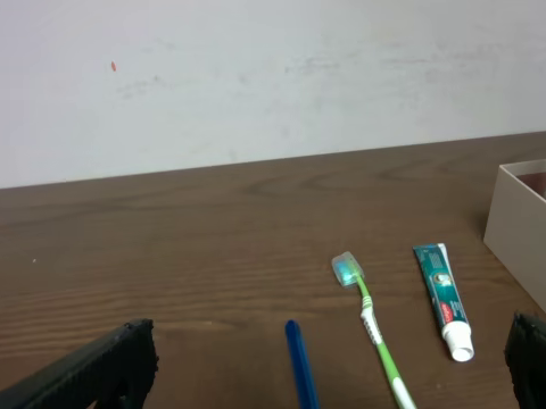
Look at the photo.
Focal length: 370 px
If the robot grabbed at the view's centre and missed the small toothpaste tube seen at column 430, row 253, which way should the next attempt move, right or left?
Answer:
right
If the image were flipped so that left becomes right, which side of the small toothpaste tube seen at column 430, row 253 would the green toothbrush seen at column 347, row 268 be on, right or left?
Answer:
right
